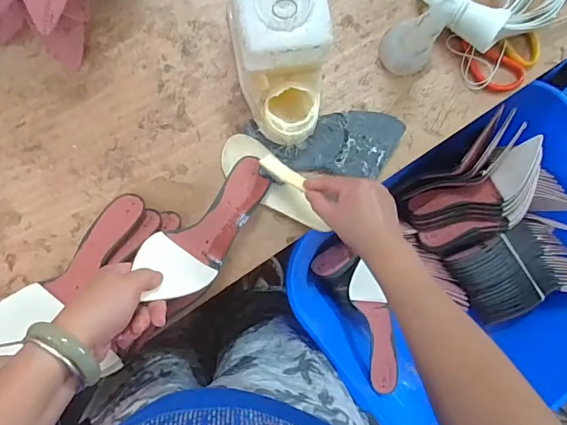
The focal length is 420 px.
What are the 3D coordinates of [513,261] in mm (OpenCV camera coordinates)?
(442, 94, 821)

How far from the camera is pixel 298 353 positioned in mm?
652

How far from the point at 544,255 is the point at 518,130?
25.5 centimetres

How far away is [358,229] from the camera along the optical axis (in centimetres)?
45.9

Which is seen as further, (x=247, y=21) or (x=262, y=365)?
(x=262, y=365)

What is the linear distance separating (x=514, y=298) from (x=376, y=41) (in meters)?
0.573

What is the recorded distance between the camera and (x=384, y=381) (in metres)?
0.759

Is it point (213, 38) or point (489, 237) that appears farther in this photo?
point (489, 237)

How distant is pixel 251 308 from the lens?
978 millimetres

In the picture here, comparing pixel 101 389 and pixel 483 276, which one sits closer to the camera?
pixel 101 389

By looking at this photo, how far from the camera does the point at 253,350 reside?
67.8cm

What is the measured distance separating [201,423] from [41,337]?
0.485 ft

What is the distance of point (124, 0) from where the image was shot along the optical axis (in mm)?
563

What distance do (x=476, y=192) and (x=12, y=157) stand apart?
752 millimetres

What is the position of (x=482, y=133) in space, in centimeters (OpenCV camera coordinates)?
(33.6, -13.4, 71.7)

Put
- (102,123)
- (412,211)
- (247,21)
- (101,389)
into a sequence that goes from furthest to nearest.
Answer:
(412,211)
(101,389)
(102,123)
(247,21)

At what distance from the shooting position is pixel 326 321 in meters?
0.777

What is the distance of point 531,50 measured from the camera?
61.9 cm

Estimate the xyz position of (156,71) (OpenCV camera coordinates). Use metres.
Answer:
(-0.173, -0.193, 0.573)

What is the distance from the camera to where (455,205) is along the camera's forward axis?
0.790 meters

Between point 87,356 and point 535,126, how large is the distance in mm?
776

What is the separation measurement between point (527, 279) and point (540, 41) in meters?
0.445

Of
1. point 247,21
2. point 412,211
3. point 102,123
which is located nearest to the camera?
point 247,21
